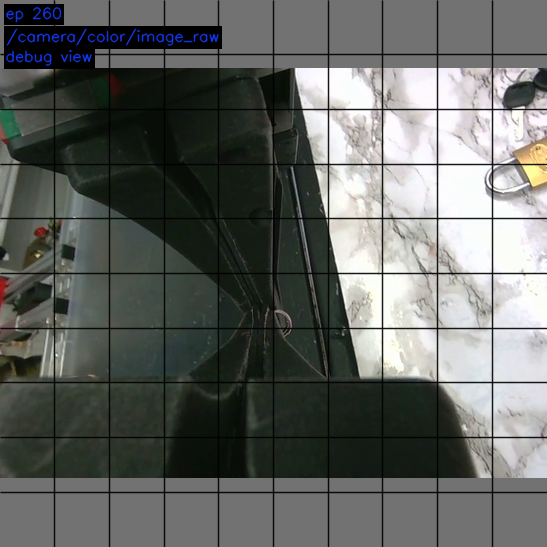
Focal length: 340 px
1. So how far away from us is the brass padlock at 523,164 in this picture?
26.6 cm
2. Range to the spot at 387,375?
29.2 cm
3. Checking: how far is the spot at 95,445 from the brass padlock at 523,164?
33.6 cm
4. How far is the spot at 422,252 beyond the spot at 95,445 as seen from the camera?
27.3 cm
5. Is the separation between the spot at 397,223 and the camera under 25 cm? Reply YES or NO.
NO
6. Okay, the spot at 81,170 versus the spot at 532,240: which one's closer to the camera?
the spot at 81,170
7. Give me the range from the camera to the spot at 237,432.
5.5 cm
